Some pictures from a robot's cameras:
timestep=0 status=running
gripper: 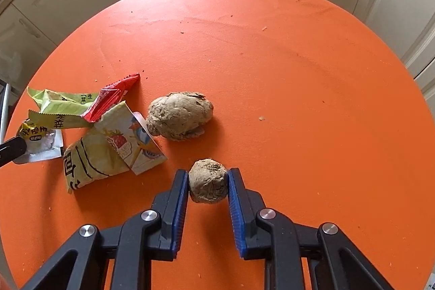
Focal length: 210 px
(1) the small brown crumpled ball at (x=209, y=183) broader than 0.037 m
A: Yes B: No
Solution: B
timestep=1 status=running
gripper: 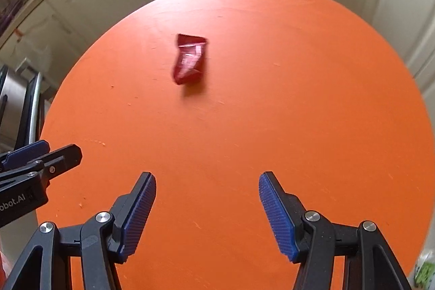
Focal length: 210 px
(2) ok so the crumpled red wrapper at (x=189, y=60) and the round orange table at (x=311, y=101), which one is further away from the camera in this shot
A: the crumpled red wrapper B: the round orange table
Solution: A
